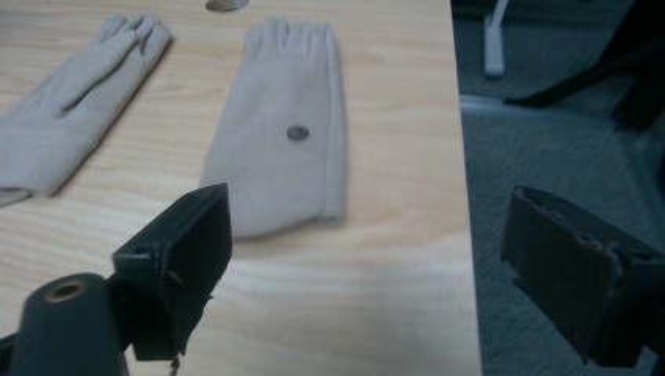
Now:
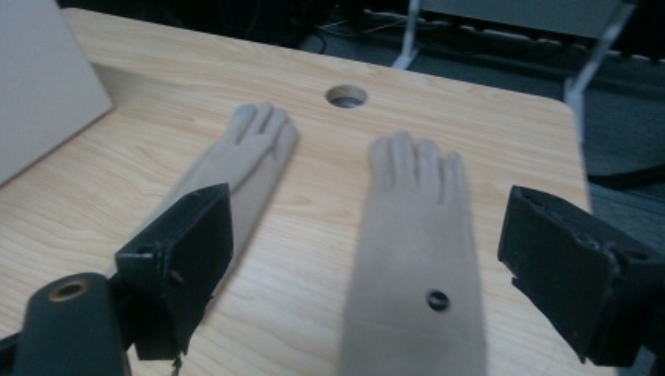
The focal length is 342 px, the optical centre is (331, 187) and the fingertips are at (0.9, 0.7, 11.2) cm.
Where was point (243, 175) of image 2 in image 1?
[106, 69]
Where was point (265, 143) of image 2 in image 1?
[131, 38]
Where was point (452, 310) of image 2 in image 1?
[311, 138]
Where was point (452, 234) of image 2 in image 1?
[318, 83]
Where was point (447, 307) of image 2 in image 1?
[307, 137]
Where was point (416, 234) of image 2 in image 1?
[280, 87]
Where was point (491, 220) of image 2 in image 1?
[364, 76]
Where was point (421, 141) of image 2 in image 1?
[295, 22]
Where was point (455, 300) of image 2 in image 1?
[315, 130]
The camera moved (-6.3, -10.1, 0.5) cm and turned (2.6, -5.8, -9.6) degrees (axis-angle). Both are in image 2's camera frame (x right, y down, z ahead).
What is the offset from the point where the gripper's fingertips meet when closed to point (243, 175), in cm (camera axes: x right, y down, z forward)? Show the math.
Same point in image 1: (106, 69)
Lens distortion: small
With the camera's turn undone = (106, 69) rotated by (-2.6, 5.8, 9.6) degrees = (175, 62)
Shift in y = 62 - 175 = -113 px
Pixels from centre = 62 - 187 = -125 px
Depth = (focal length * move down - pixels from centre * move ahead) / shift = (342 * (-10.1) - (-125) * 0.5) / (-113) = (-3454.2 - (-62.5)) / (-113) = -3391.7 / (-113) = 30.0 cm
Right of the camera = (x - centre x) * depth / focal length = (243 - 331) * 30.0 / 342 = -7.7 cm
Down from the camera = (y - centre y) * depth / focal length = (175 - 187) * 30.0 / 342 = -1.1 cm
From the fingertips = (right, down, depth) - fingertips = (-7.7, -1.1, 30.0) - (0.9, 0.7, 11.2) = (-8.6, -1.8, 18.8) cm
Between the fingers? no
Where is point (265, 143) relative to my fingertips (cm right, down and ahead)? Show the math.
Same point in image 1: (131, 38)
Lens distortion: small
With the camera's turn undone = (131, 38) rotated by (-2.6, 5.8, 9.6) degrees = (202, 36)
Shift in y = 36 - 143 = -107 px
Pixels from centre = 36 - 187 = -151 px
Depth = (focal length * move down - pixels from centre * move ahead) / shift = (342 * (-10.1) - (-151) * 0.5) / (-107) = (-3454.2 - (-75.5)) / (-107) = -3378.7 / (-107) = 31.6 cm
Right of the camera = (x - centre x) * depth / focal length = (265 - 331) * 31.6 / 342 = -6.1 cm
Down from the camera = (y - centre y) * depth / focal length = (143 - 187) * 31.6 / 342 = -4.1 cm
From the fingertips = (right, down, depth) - fingertips = (-6.1, -4.1, 31.6) - (0.9, 0.7, 11.2) = (-7.0, -4.8, 20.4) cm
Between the fingers? no
